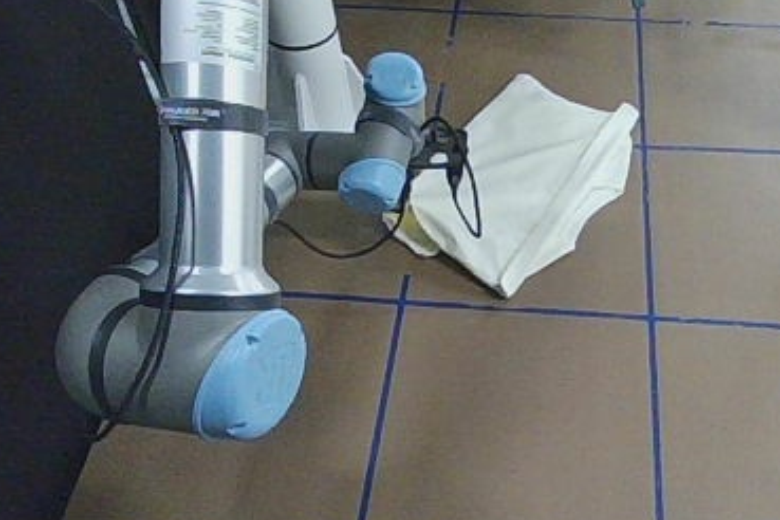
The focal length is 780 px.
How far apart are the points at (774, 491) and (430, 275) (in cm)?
62.0
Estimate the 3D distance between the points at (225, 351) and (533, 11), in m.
1.323
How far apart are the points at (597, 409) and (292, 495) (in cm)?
44.4
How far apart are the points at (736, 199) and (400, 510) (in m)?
0.802
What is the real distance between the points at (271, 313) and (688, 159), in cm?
99.5
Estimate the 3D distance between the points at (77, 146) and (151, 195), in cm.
23.8
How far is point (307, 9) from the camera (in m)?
1.223
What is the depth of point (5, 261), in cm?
95.0
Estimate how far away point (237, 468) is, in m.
1.085
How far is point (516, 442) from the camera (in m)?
1.104
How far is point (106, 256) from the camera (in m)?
1.192
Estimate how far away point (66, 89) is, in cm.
104.4
